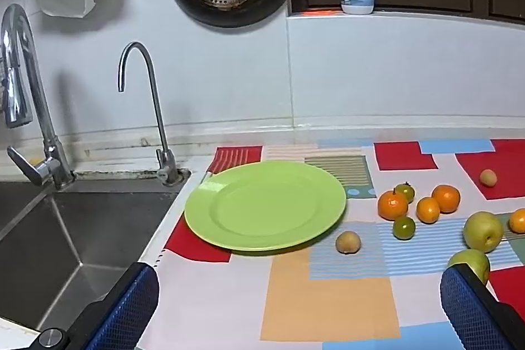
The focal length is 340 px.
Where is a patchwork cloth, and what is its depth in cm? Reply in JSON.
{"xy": [332, 303], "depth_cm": 32.4}
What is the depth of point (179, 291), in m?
0.34
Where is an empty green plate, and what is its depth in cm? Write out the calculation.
Position in the image: (266, 206)
Endpoints: (183, 213), (347, 200)
Size in pixels = √((347 - 183)² + (213 - 200)²) = 165 px
True size ≈ 22.3 cm
Distance = focal length × true size / size in pixels = 340 × 22.3 / 165 = 46.0 cm
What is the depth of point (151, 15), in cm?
55.9
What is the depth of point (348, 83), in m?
0.61
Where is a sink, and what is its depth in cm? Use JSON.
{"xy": [24, 236], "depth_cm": 50.4}
